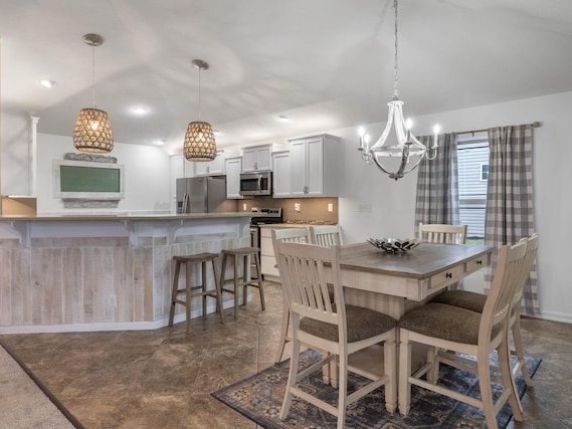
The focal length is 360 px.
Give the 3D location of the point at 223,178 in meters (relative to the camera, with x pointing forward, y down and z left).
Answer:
(6.57, -0.66, 1.13)

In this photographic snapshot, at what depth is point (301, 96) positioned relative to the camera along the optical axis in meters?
4.46

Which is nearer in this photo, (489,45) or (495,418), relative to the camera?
(495,418)

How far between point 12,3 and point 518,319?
175 inches

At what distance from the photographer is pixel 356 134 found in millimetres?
5112

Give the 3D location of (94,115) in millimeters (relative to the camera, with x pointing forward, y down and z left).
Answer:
(3046, -842, 1615)

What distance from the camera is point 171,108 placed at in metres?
5.28

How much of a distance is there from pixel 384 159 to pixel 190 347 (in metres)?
3.40

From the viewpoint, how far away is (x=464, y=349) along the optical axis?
1.84 m

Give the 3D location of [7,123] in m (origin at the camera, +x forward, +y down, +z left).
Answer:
(4.74, -1.21, 3.68)

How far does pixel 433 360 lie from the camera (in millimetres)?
2322

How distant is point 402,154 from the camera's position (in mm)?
2441

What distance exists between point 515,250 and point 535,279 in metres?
2.52

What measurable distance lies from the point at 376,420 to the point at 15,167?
5.07m

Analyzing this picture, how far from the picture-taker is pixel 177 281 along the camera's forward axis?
3447mm

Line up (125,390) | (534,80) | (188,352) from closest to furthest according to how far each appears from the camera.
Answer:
(125,390), (188,352), (534,80)

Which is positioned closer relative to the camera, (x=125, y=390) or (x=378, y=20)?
(x=125, y=390)

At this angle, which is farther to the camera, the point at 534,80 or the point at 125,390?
the point at 534,80

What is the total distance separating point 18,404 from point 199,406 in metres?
1.07

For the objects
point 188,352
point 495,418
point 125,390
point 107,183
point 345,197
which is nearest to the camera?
point 495,418

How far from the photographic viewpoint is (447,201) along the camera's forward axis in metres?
4.24

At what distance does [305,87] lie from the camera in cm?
421

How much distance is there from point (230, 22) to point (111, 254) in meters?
2.34
